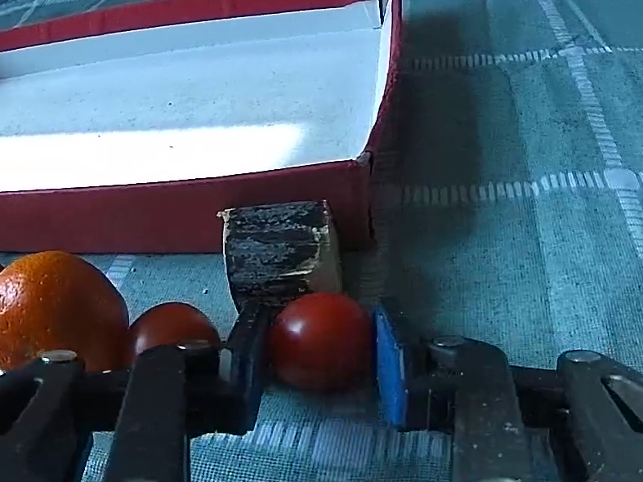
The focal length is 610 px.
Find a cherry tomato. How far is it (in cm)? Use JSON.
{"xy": [323, 338], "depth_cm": 13.0}
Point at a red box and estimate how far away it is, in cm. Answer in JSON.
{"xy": [82, 210], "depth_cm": 20.5}
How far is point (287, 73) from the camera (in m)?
0.321
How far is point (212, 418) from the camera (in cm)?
9.4
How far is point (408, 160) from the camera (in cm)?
24.1
